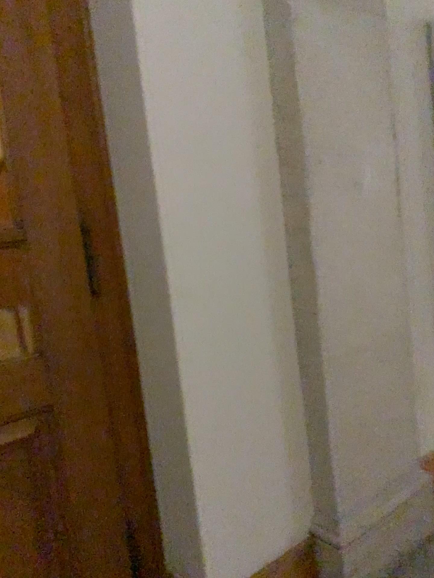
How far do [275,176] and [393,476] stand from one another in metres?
1.28

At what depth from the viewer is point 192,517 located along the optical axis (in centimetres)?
149

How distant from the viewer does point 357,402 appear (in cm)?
180

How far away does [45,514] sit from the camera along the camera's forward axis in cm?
143

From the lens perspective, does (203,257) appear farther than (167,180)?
Yes

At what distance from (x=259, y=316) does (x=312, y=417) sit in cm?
40

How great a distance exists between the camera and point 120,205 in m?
1.49

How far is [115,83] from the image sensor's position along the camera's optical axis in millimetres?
1420

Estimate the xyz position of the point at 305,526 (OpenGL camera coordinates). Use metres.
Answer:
(0.33, -0.89, -1.77)

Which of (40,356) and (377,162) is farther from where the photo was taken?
(377,162)

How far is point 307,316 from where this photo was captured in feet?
5.34

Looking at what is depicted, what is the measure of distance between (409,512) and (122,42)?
6.62 ft

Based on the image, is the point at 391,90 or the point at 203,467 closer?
the point at 203,467

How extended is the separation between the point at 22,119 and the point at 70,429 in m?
0.92

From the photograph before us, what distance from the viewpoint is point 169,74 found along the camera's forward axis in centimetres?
138

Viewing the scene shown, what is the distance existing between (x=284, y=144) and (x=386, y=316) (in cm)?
81

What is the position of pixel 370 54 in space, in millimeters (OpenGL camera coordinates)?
(578, 854, -1808)

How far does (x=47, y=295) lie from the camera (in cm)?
141

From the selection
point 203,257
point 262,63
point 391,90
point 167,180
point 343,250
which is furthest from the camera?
point 391,90

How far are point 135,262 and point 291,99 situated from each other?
720 mm

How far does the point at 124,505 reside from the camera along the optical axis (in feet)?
5.28

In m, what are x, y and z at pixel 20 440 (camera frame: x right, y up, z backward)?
(-0.56, -0.45, -1.39)

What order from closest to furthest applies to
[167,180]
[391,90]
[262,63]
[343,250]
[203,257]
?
[167,180], [203,257], [262,63], [343,250], [391,90]
